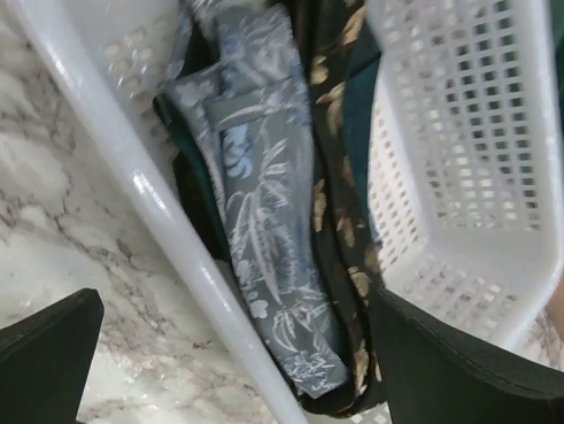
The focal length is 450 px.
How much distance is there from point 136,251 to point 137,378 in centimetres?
8.4

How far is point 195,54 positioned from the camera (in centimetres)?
22.5

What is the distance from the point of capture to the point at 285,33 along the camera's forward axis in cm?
21.1

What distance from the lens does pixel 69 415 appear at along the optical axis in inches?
4.59

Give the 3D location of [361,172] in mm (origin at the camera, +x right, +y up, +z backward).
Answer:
(57, 28, -330)

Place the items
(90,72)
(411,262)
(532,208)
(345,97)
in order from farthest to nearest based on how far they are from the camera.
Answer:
(411,262), (532,208), (345,97), (90,72)

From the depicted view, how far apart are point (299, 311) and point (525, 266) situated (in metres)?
0.22

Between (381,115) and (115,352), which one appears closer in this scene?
(115,352)

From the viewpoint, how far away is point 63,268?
0.24 metres

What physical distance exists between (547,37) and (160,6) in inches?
9.11

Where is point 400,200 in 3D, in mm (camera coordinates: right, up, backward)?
(102, 9, -396)

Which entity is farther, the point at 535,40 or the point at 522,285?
the point at 522,285

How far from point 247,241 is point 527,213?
9.57 inches

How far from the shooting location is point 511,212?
36.2 centimetres

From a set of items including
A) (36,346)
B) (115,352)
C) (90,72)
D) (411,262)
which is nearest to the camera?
(36,346)

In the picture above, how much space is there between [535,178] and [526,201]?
0.071ft

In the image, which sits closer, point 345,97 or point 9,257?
point 9,257

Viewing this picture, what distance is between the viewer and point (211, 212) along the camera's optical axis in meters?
0.23

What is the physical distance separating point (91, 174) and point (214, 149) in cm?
8.3

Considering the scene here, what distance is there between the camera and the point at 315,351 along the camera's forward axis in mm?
261

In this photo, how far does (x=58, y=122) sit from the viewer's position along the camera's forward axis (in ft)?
0.75

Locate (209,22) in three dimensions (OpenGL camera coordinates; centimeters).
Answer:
(-3.5, 9.2, -22.3)

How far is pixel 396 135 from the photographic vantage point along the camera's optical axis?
0.38 metres
